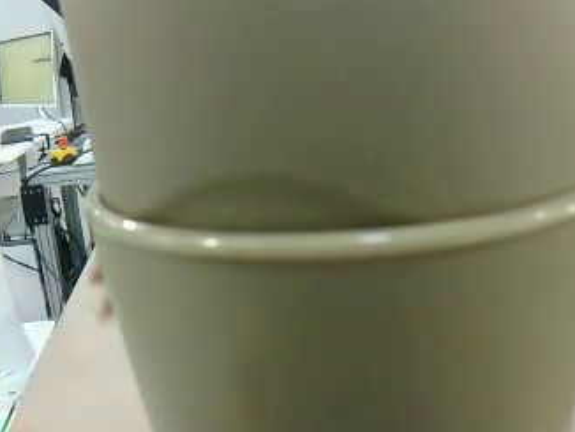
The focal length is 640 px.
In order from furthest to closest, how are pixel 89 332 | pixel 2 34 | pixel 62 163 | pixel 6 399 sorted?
1. pixel 2 34
2. pixel 62 163
3. pixel 6 399
4. pixel 89 332

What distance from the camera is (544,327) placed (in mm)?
69

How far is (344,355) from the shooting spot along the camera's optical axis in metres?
0.065

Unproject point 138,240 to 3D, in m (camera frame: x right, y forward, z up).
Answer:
(-0.017, 0.069, -0.003)

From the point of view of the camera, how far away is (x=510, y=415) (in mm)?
72

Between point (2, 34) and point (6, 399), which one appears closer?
point (6, 399)

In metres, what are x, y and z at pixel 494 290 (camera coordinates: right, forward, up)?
(0.022, 0.064, -0.008)

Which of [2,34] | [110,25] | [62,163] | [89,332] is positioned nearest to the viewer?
[110,25]

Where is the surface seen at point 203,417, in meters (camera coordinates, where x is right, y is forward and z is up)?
(-0.011, 0.075, -0.025)

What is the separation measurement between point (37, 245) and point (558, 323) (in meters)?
2.554

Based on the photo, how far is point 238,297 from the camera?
6.5cm

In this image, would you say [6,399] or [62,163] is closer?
[6,399]

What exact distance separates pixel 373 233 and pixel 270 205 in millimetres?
10

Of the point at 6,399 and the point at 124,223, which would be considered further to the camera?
the point at 6,399

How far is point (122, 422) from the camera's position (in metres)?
0.508

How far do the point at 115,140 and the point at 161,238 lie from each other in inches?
0.49

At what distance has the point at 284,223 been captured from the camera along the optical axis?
63 millimetres

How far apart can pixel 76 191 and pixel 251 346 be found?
2.716 m

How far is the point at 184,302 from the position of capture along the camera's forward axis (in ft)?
0.225

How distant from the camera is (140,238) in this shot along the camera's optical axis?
6.9 cm

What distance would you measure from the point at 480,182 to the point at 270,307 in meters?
0.025

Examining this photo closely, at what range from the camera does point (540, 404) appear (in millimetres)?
75

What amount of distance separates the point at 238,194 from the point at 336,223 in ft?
0.033
